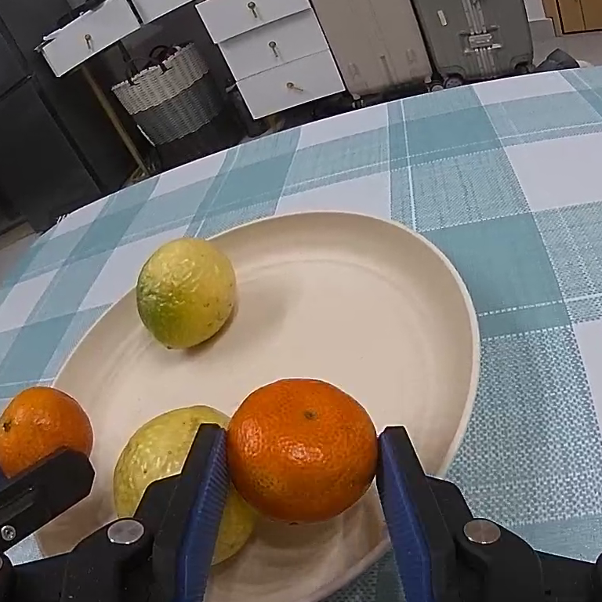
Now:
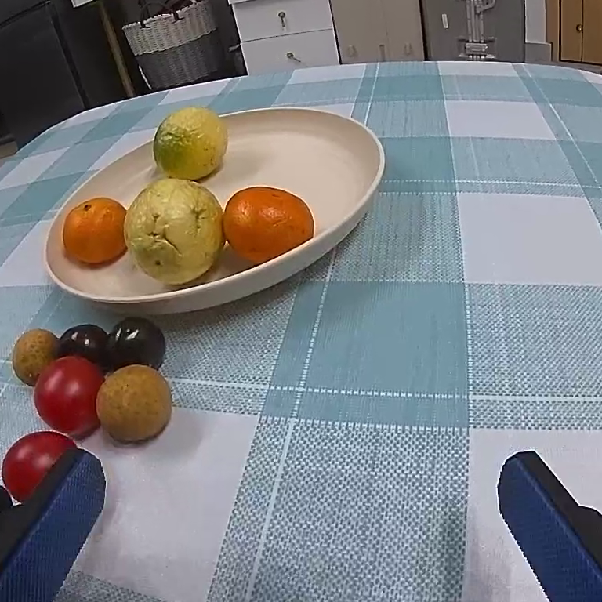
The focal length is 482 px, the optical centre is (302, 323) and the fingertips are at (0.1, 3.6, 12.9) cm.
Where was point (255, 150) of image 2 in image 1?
[273, 278]
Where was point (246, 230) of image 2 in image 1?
[271, 485]
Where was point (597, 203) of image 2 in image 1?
out of view
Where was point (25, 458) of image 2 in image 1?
out of view
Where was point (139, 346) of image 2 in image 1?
out of view
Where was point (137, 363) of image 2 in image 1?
out of view
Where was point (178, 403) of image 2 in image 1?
out of view
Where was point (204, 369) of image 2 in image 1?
out of view
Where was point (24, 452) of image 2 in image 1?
out of view
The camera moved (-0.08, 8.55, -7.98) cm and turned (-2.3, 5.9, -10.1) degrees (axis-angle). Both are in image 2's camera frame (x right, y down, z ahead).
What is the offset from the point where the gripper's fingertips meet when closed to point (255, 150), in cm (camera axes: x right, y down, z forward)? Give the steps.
In image 1: (273, 278)
Lens distortion: too large to triangulate
Depth: about 32.8 cm
Right of the camera: about -3.4 cm
Down from the camera: about -12.4 cm
From the fingertips = (right, down, depth) - fingertips = (-3.4, -12.4, 32.8) - (0.1, 3.6, 12.9) = (-3.5, -16.0, 19.9) cm
Between the fingers? no
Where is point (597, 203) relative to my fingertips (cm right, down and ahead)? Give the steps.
In image 1: out of view, so can't triangulate
Depth: about 23.2 cm
Right of the camera: about 16.9 cm
Down from the camera: about -6.9 cm
From the fingertips = (right, down, depth) - fingertips = (16.9, -6.9, 23.2) - (0.1, 3.6, 12.9) = (16.8, -10.5, 10.3) cm
Between the fingers? no
